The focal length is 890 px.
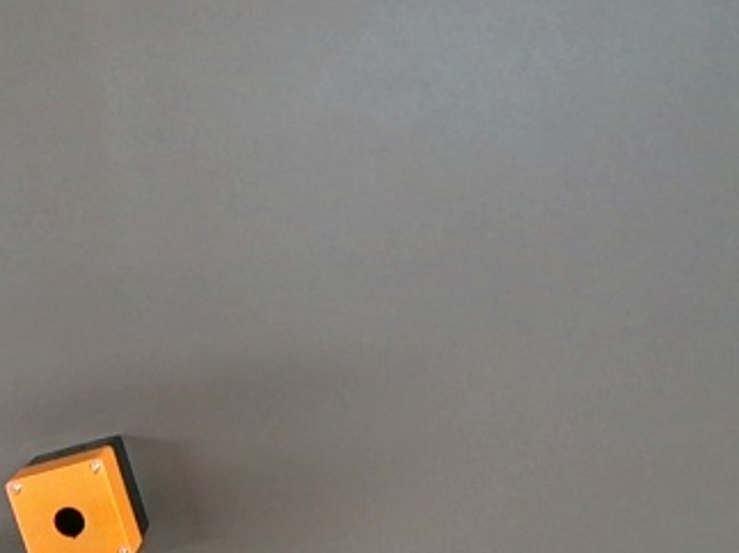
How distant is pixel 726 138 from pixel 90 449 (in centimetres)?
50.8

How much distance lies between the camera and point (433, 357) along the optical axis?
0.66 metres

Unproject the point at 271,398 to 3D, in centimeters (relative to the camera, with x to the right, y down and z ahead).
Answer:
(-7.4, 9.1, 65.3)

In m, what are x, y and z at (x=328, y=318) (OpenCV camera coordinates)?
(-0.031, 0.031, 0.650)

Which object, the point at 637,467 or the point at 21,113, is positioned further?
the point at 637,467

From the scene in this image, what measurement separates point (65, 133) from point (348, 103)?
205mm

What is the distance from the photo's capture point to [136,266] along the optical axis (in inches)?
25.15

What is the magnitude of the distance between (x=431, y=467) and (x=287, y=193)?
0.756ft

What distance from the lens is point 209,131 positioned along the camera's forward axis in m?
0.63

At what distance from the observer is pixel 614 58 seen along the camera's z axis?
643 mm

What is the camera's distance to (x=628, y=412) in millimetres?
668

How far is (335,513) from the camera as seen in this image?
0.66m

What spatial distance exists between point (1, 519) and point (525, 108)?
19.57 inches

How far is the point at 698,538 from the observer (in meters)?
0.68

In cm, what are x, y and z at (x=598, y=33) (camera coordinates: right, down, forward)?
(15.7, -16.9, 64.1)

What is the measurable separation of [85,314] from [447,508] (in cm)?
30.7

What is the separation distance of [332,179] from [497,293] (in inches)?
5.71

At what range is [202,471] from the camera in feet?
2.15

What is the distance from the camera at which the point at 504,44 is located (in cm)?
63.8
